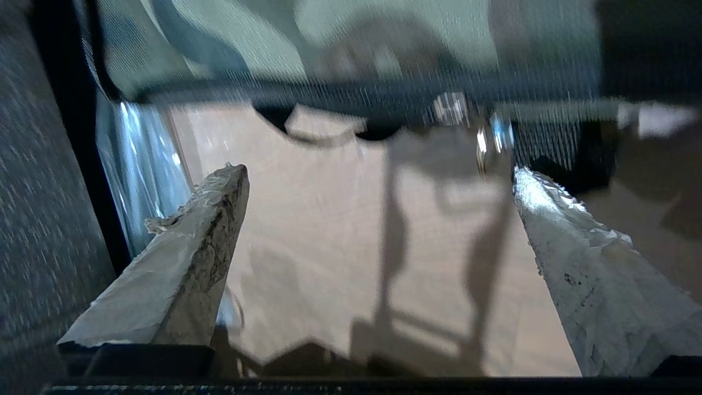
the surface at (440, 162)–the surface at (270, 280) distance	312 millimeters
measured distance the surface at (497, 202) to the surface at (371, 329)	216 millimeters
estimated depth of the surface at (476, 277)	303 millimeters
